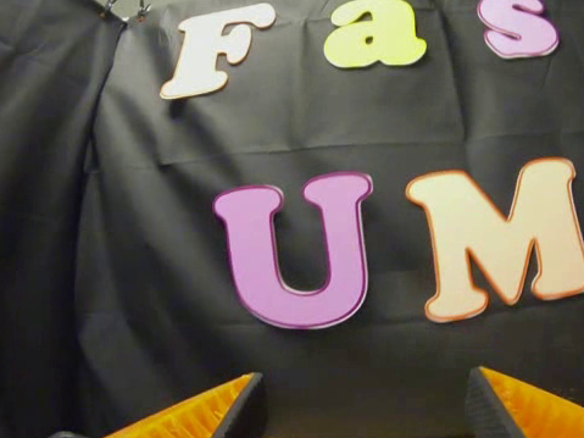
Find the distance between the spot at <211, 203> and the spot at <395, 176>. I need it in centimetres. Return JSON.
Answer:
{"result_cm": 37}
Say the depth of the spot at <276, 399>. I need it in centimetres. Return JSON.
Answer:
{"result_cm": 75}
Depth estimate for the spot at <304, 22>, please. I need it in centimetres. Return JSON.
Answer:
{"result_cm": 78}
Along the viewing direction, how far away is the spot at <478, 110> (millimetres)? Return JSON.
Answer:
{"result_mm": 667}
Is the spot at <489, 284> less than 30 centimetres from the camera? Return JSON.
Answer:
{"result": false}
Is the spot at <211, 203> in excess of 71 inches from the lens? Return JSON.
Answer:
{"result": false}
